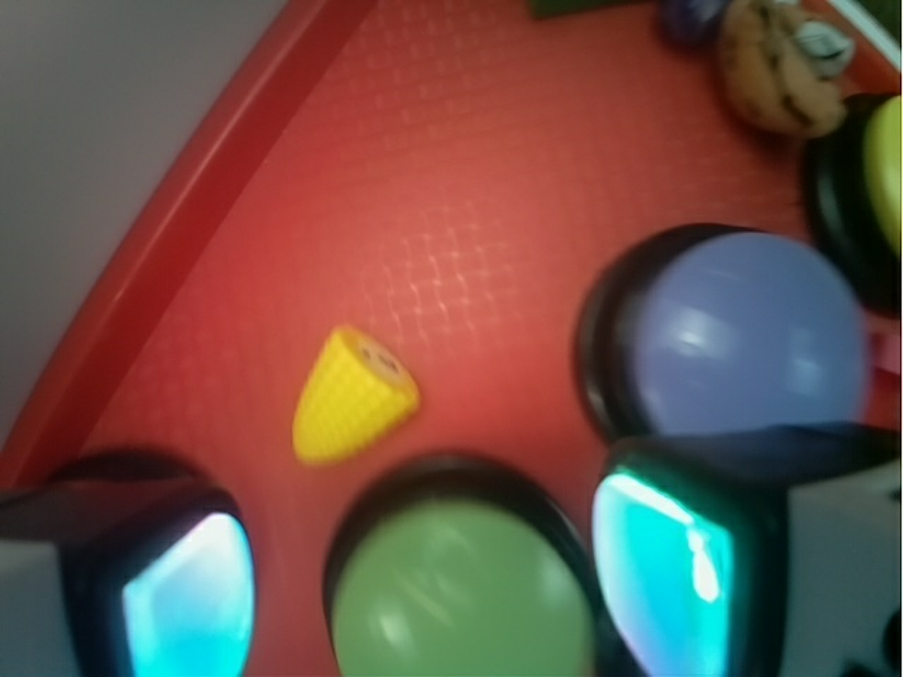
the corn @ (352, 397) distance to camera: 137mm
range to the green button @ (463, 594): 125mm
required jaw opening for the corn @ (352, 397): 29mm
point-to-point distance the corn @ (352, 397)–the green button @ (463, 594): 63mm
